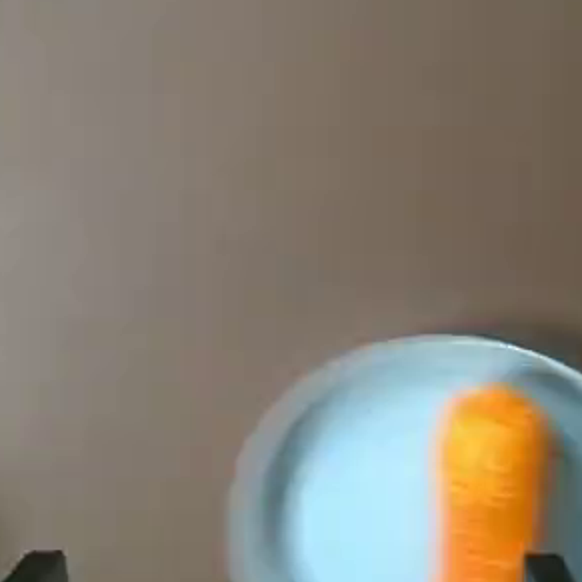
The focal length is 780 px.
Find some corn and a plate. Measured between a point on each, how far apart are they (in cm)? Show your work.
Corn: pixel (485, 531), depth ≈ 29.2 cm
Plate: pixel (321, 527), depth ≈ 34.3 cm
Gap across the image ≈ 6.5 cm
Depth gap = 34.3 − 29.2 = 5.1 cm
Distance = √(gap across the image² + depth gap²) = √(6.5² + 5.1²) = 8.3 cm
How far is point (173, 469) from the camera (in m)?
0.353
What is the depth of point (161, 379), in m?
0.347
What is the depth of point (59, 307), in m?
0.349
